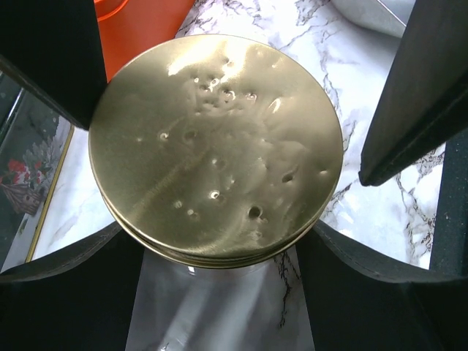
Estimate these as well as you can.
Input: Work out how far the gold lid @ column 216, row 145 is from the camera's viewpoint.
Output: about 9.0 centimetres
